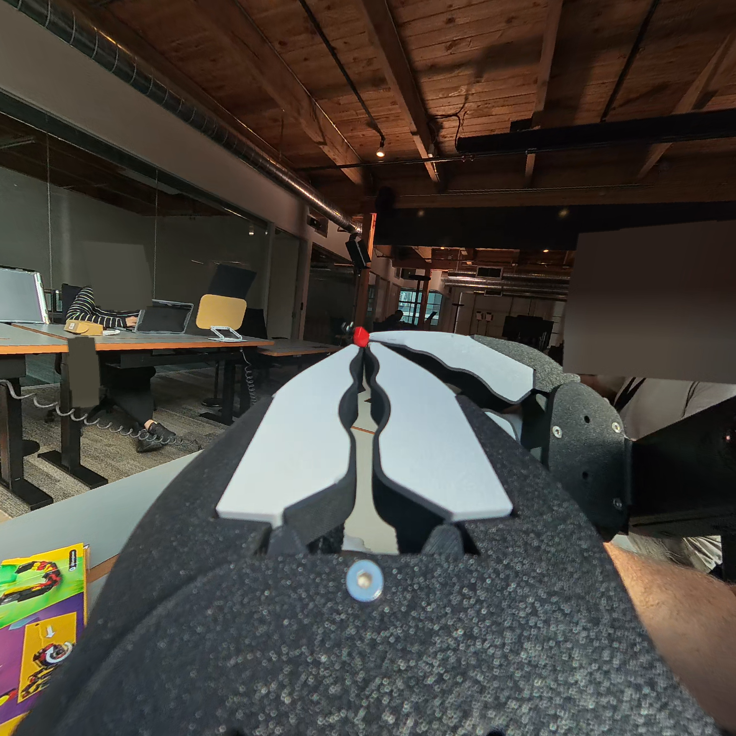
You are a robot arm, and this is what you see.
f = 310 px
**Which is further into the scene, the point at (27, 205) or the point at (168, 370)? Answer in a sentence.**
Given the point at (27, 205) and the point at (168, 370), the farther one from the lens is the point at (168, 370).

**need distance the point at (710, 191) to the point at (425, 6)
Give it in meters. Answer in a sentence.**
The point at (425, 6) lies at a distance from the point at (710, 191) of about 3.9 m.

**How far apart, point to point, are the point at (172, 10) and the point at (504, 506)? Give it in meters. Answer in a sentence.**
The point at (504, 506) lies at a distance from the point at (172, 10) of about 4.5 m.

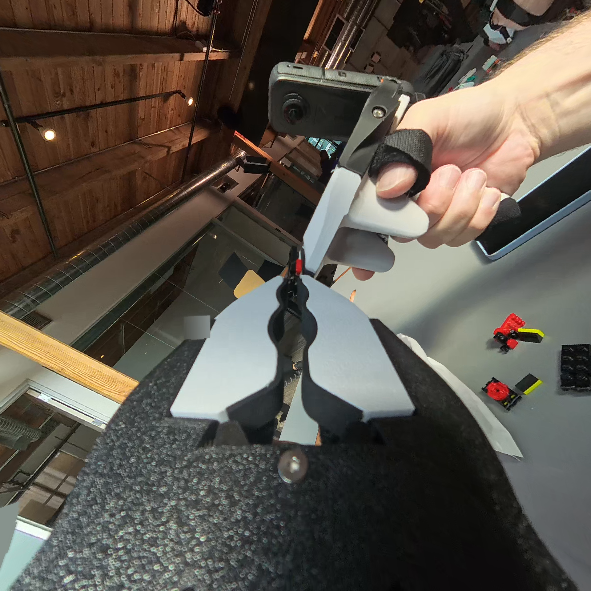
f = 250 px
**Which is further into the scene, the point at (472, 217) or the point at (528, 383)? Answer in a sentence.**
Given the point at (472, 217) and the point at (528, 383), the farther one from the lens is the point at (528, 383).

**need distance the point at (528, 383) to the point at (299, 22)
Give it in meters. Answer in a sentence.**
The point at (299, 22) lies at a distance from the point at (528, 383) of about 5.4 m.

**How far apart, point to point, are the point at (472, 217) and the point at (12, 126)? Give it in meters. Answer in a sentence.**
The point at (12, 126) lies at a distance from the point at (472, 217) of about 3.0 m.

